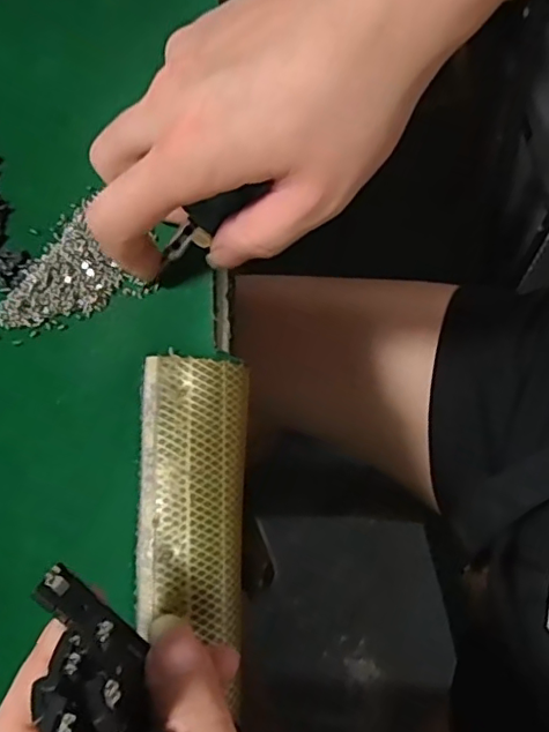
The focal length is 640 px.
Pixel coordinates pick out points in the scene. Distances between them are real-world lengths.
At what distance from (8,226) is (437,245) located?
1.311m

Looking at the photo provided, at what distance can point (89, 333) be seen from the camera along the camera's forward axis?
0.271m

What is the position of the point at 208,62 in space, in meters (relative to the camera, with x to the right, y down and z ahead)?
(-0.021, -0.097, 0.208)

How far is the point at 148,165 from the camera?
8.50 inches

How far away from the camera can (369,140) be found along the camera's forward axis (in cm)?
20.3

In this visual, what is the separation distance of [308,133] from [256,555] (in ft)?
2.453

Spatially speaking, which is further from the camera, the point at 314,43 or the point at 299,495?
the point at 299,495

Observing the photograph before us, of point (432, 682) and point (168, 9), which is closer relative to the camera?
point (168, 9)

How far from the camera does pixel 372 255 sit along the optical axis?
1506 millimetres

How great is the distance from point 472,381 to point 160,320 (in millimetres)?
234

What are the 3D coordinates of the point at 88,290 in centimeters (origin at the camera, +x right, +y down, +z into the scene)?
(-7.8, -3.2, 27.2)

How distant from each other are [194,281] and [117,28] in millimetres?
137

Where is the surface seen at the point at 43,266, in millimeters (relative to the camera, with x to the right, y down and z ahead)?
(-97, -42, 274)

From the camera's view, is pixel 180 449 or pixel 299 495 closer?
pixel 180 449

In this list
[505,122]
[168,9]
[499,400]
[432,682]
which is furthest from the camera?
[505,122]

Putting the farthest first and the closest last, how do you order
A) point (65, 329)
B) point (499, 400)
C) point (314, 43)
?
1. point (499, 400)
2. point (65, 329)
3. point (314, 43)

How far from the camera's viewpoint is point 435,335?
433 mm

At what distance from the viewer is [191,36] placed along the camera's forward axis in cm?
21.9

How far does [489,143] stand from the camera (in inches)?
51.61

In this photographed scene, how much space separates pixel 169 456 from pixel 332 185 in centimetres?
11.7

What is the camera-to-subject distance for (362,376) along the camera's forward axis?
0.442 m

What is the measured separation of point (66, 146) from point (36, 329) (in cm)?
8.9

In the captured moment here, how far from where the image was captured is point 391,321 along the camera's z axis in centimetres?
44.2
